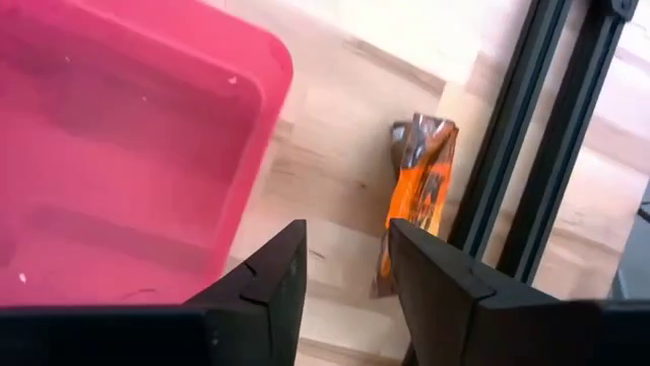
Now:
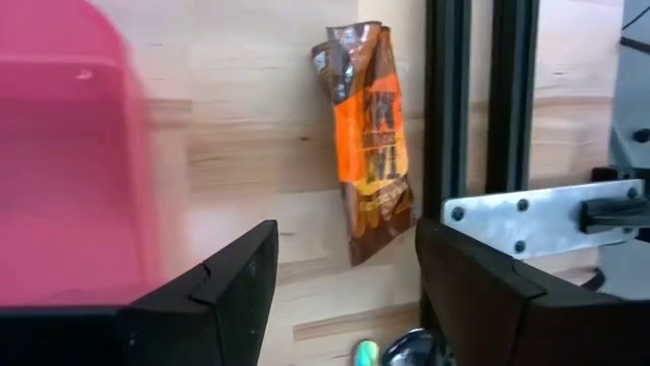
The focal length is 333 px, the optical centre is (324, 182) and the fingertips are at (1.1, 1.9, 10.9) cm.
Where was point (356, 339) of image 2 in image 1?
out of view
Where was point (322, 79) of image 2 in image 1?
[394, 148]
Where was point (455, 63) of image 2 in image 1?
[498, 174]
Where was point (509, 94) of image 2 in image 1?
[535, 212]
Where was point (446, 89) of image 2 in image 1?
[485, 191]
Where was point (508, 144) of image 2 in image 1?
[521, 253]
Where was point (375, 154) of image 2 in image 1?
[414, 219]
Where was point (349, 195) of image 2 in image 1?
[386, 241]
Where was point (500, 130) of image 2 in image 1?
[518, 238]
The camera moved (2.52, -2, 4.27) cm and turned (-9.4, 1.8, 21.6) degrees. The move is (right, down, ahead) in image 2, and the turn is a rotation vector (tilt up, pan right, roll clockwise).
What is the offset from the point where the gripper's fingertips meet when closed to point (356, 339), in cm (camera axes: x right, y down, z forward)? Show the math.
Same point in image 1: out of view, so can't triangulate
Estimated depth ~ 23.8 cm
Right of the camera = (x - centre x) * depth / focal length = (356 - 324) * 23.8 / 333 = 2.3 cm
Down from the camera = (y - centre y) * depth / focal length = (339 - 182) * 23.8 / 333 = 11.2 cm
Offset = (right, down, depth) - fingertips = (2.3, 11.2, 23.8) - (1.1, 1.9, 10.9) = (1.2, 9.3, 12.9) cm
Would closing now pinch that exact spot? no
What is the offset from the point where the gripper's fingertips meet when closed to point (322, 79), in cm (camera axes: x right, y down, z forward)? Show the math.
Same point in image 1: (394, 148)
Lens distortion: small
Without the rotation = (394, 148) rotated by (9.4, -1.8, -21.6) degrees = (357, 70)
Disparity in x = 357 - 322 = 35 px
Pixels from centre = 357 - 324 = 33 px
Depth = (focal length * move right - pixels from centre * move ahead) / disparity = (333 * 2.52 - 33 * 4.27) / 35 = (839.16 - 140.91) / 35 = 698.25 / 35 = 19.9 cm
Right of the camera = (x - centre x) * depth / focal length = (322 - 324) * 19.9 / 333 = -0.1 cm
Down from the camera = (y - centre y) * depth / focal length = (79 - 182) * 19.9 / 333 = -6.2 cm
Offset = (right, down, depth) - fingertips = (-0.1, -6.2, 19.9) - (1.1, 1.9, 10.9) = (-1.2, -8.1, 9.0) cm
Would closing now pinch that exact spot? no
